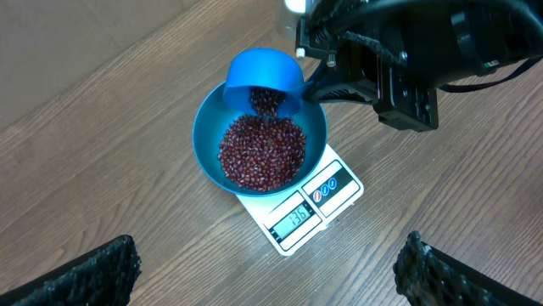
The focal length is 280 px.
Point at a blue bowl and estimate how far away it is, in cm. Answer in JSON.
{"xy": [217, 114], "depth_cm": 38.2}
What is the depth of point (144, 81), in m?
0.496
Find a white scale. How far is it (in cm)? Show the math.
Position in the image: (294, 213)
Opposite edges: (260, 228), (344, 163)
Size in the image = √((344 − 260)² + (228 − 163)²) = 106 px
True size ≈ 15.1 cm
Depth = focal length × true size / size in the image = 280 × 15.1 / 106 = 39.9 cm
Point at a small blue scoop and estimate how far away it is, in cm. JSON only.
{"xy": [263, 67], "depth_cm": 26.1}
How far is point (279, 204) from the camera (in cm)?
39.1
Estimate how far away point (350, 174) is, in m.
0.399
